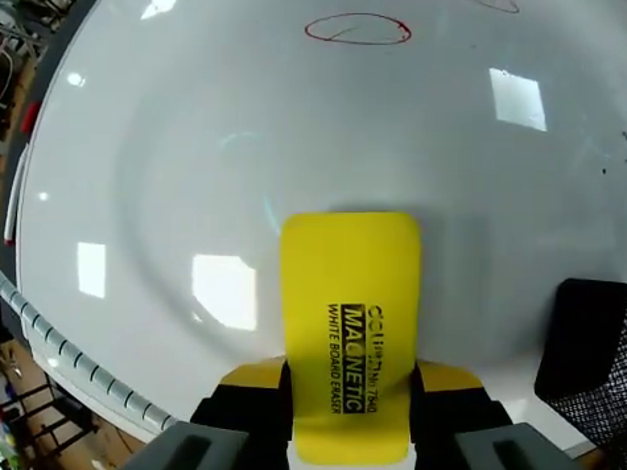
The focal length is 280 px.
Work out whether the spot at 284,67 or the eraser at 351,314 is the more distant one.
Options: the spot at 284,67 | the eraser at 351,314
the spot at 284,67
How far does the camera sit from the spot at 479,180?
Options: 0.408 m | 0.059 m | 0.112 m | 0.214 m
0.112 m
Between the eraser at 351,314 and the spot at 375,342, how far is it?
0.012 m
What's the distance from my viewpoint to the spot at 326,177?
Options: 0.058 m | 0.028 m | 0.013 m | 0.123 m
0.123 m
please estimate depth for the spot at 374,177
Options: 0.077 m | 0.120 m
0.120 m
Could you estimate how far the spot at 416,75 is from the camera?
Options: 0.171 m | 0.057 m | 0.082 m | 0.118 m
0.118 m
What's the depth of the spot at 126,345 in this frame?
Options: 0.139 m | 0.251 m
0.139 m
